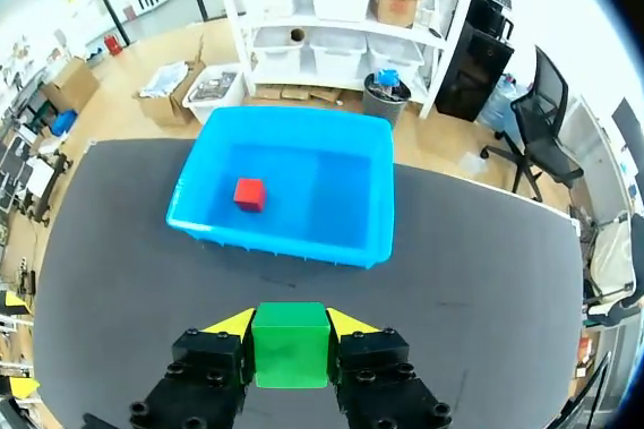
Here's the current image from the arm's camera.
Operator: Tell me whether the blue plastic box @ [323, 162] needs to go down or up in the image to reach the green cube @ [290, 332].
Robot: down
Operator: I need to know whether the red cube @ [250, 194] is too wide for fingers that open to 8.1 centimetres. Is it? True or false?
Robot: false
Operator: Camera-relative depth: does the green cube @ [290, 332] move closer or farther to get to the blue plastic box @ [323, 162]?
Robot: farther
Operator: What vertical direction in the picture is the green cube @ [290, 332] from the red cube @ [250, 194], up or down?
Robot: down
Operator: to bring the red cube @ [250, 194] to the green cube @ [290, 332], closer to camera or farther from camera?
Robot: closer
